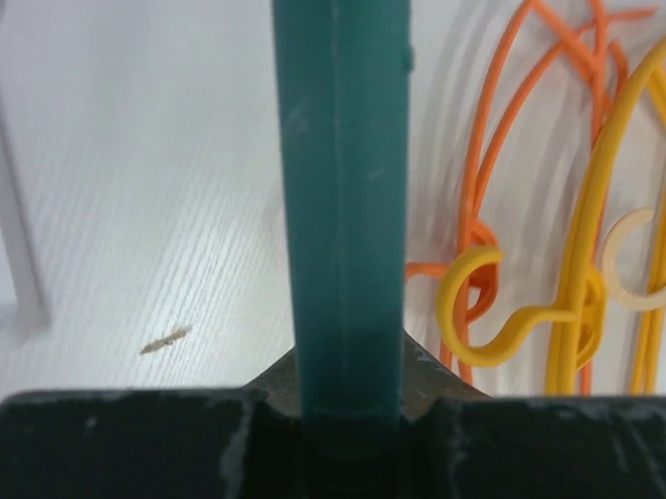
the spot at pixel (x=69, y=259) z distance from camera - 25.9cm
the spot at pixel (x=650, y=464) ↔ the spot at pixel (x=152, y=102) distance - 27.6cm
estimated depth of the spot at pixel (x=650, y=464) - 2.9cm
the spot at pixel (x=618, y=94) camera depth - 27.2cm
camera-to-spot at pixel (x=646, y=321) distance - 28.3cm
